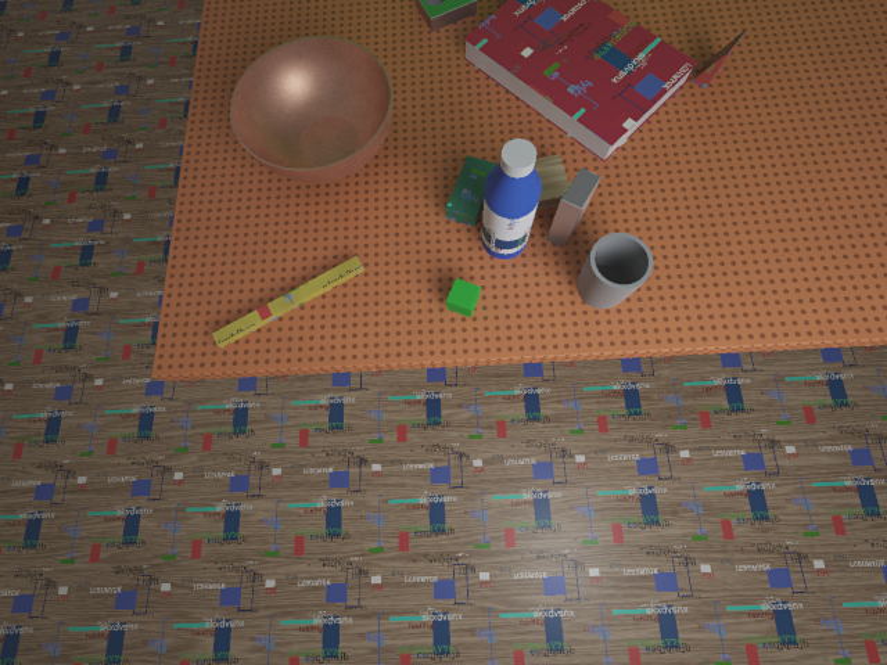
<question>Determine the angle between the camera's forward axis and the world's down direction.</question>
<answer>Approximately 16°.</answer>
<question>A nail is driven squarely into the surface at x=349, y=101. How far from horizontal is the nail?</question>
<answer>Approximately 53°.</answer>
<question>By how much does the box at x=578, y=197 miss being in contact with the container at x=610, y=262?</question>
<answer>Approximately 1.2 inches.</answer>
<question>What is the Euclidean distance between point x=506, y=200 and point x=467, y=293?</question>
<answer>Approximately 4.4 inches.</answer>
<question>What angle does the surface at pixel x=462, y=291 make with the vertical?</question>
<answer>Approximately 90°.</answer>
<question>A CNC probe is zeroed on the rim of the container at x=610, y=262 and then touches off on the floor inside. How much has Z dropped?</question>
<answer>Approximately 2.5 inches.</answer>
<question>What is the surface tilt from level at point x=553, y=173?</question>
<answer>Approximately 0°.</answer>
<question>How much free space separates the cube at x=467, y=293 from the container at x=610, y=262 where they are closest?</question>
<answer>Approximately 4.3 inches.</answer>
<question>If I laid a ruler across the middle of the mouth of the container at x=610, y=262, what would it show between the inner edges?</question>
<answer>Approximately 2.0 inches.</answer>
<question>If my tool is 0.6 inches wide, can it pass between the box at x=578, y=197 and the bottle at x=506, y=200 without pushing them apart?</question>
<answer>Yes.</answer>
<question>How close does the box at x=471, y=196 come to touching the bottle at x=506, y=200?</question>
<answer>Approximately 0.4 inches.</answer>
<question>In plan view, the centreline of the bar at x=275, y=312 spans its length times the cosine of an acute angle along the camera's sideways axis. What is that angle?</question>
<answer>Approximately 30°.</answer>
